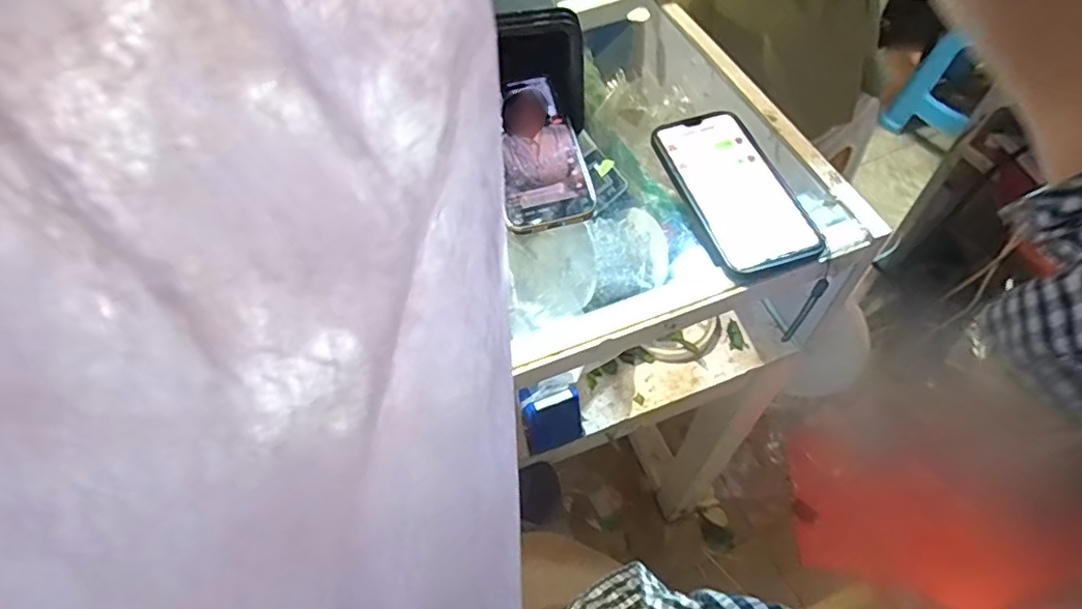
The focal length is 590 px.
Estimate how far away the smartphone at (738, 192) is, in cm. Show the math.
Edge pixels: (693, 116), (781, 267)
Actual span across the view ≈ 13.5 cm
Span in pixels = sqrt((781 - 693)^2 + (267 - 116)^2) = 175 px
Distance = focal length * actual span / span in pixels = 590 * 13.5 / 175 = 45.5 cm
